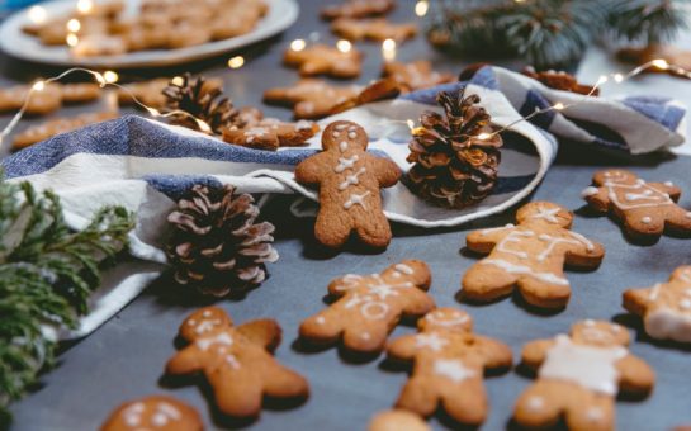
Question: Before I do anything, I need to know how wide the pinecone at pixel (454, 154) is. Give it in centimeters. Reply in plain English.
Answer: 6.3 cm, roughly.

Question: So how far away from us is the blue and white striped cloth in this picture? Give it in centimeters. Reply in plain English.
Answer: 77.5 cm from the camera.

